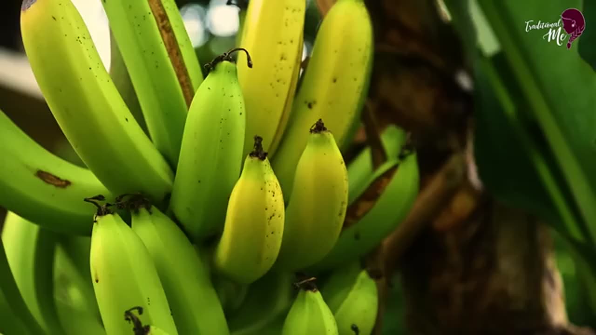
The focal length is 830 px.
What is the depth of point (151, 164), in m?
0.447
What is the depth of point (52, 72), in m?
0.411
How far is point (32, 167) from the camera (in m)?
0.448
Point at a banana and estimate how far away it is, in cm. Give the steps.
Position in the image: (209, 152)
Endpoints: (195, 242), (231, 50)
Span in the image = √((231 − 195)² + (242 − 50)²) = 195 px
Real span ≈ 10.0 cm
Depth = focal length × real span / span in the image = 830 × 10.0 / 195 = 42.6 cm
